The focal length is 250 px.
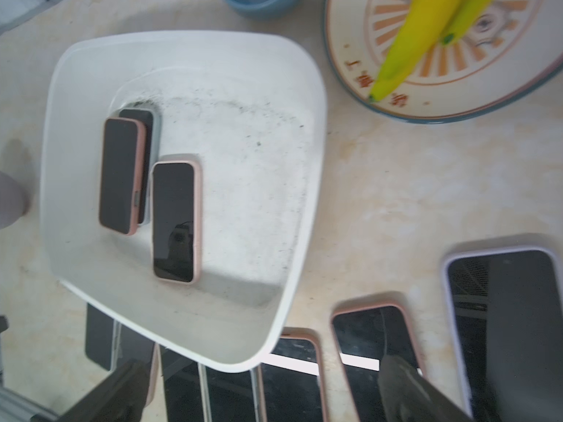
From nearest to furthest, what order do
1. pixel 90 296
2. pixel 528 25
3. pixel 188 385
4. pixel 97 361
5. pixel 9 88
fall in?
pixel 528 25
pixel 90 296
pixel 188 385
pixel 97 361
pixel 9 88

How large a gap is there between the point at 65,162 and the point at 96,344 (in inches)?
11.22

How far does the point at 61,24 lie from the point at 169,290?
0.459 m

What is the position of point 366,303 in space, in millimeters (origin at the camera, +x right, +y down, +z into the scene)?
(86, 88, 253)

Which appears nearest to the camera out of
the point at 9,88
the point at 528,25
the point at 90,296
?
the point at 528,25

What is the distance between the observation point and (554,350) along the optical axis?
20.7 centimetres

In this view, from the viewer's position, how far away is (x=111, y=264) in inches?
12.90

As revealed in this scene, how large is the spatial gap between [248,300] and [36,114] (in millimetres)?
512

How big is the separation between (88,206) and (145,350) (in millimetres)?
220

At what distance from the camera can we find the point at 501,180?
0.216 meters

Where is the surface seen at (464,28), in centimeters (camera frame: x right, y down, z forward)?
(13.8, -12.9, 20.1)

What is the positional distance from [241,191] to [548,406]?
0.322 metres

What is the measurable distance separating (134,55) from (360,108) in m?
0.260

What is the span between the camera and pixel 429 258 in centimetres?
23.4

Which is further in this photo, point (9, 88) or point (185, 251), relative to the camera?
point (9, 88)

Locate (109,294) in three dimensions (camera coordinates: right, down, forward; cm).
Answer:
(-21.5, 9.7, 28.7)

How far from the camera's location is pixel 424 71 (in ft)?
0.747

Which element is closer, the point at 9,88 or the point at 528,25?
the point at 528,25

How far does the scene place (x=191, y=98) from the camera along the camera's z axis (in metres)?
0.310

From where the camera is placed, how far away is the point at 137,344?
361mm

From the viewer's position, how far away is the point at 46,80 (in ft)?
1.362

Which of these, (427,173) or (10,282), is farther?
(10,282)

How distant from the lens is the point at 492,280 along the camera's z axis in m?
0.219
